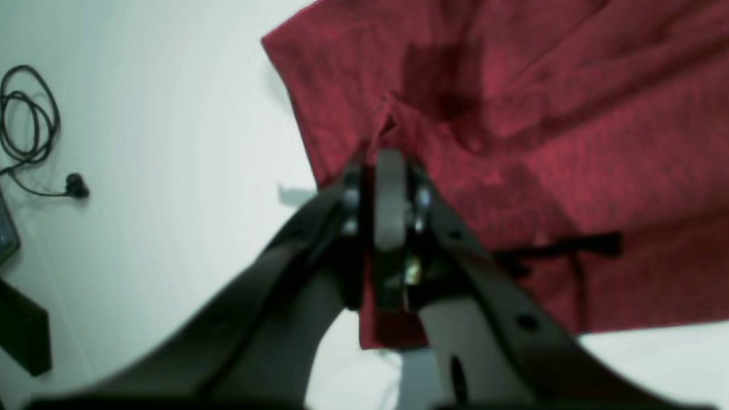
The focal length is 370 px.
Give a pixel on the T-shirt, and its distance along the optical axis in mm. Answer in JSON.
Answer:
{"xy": [586, 128], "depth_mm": 160}

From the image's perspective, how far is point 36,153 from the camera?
1.218ft

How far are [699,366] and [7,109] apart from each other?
588 mm

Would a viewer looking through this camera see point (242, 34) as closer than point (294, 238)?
No

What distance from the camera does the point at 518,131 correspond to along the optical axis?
173 mm

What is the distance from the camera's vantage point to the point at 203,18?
25.3 cm

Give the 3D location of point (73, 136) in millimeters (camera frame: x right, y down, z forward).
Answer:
(-265, -63, 347)

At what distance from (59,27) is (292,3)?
250mm

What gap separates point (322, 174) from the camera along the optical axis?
0.737 feet

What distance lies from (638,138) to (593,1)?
62 millimetres

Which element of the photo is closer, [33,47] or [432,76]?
[432,76]

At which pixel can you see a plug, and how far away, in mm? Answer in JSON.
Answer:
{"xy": [77, 187], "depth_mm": 346}

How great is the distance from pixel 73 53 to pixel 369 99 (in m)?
0.289

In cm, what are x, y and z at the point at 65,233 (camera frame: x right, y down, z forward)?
(-29.7, 2.8, 37.9)

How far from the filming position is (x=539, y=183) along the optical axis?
17.2 centimetres

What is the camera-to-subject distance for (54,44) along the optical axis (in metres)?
0.336

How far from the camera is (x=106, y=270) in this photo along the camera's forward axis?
35.9 cm

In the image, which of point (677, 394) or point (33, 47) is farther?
point (33, 47)

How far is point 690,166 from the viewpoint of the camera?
145 mm
